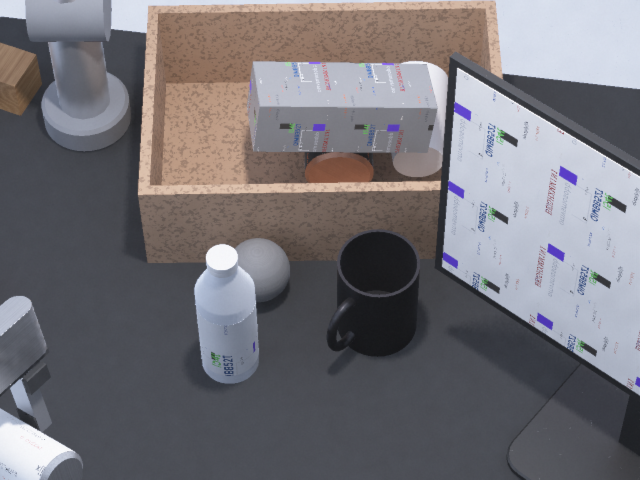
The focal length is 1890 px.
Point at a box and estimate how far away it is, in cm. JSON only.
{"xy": [340, 107], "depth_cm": 192.8}
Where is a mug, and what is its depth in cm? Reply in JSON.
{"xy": [377, 274], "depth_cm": 196.1}
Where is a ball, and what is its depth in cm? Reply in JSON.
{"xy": [264, 267], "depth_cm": 193.3}
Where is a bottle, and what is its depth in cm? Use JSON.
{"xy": [227, 318], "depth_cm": 182.7}
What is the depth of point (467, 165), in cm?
170.3
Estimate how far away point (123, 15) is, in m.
3.260
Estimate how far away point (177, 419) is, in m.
1.899
